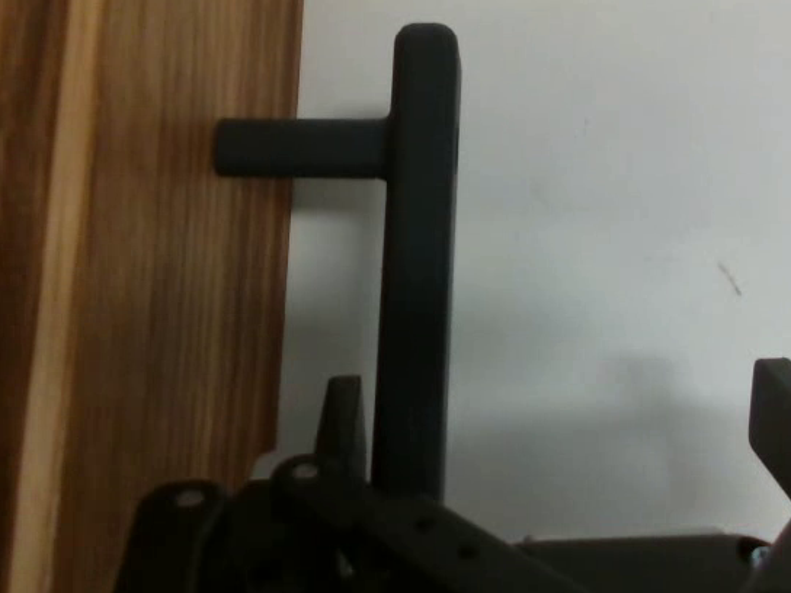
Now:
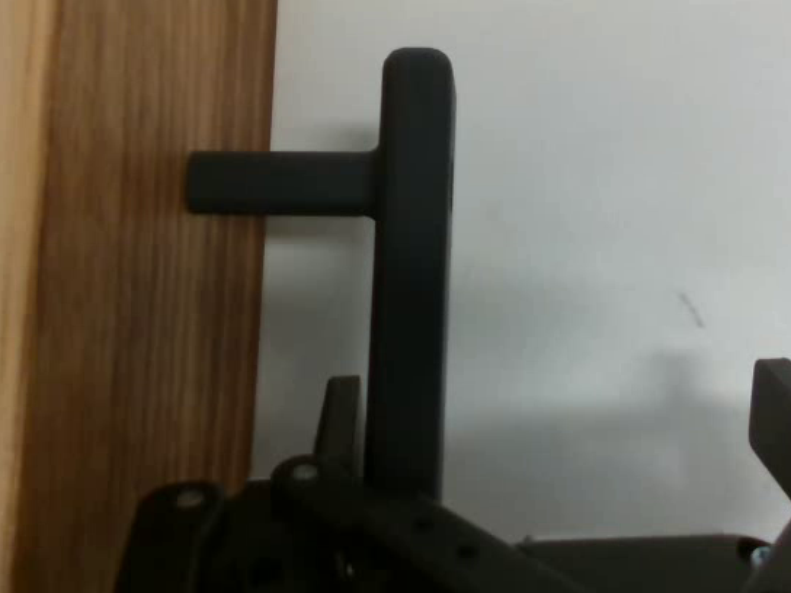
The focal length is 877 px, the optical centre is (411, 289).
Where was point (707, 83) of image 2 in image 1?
[746, 65]
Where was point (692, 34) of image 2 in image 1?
[732, 19]
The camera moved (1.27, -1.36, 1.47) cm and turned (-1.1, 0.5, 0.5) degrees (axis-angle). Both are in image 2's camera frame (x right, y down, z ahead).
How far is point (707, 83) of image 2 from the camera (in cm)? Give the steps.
Same point in image 1: (746, 65)
Lens distortion: small
With the camera's turn undone = (746, 65) rotated by (1.1, -0.5, -0.5) degrees = (737, 45)
Disparity in y = 45 - 83 = -38 px
Pixels from centre = 45 - 289 = -244 px
Depth = (focal length × move down - pixels from centre × move ahead) / disparity = (877 × (-1.36) - (-244) × 1.47) / (-38) = (-1192.72 - (-358.68)) / (-38) = -834.04 / (-38) = 21.9 cm
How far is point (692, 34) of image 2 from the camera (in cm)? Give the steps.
Same point in image 1: (732, 19)
Lens distortion: small
With the camera's turn undone = (732, 19) rotated by (1.1, -0.5, -0.5) degrees = (723, -1)
Disparity in y = -1 - 34 = -35 px
Pixels from centre = -1 - 289 = -290 px
Depth = (focal length × move down - pixels from centre × move ahead) / disparity = (877 × (-1.36) - (-290) × 1.47) / (-35) = (-1192.72 - (-426.3)) / (-35) = -766.42 / (-35) = 21.9 cm
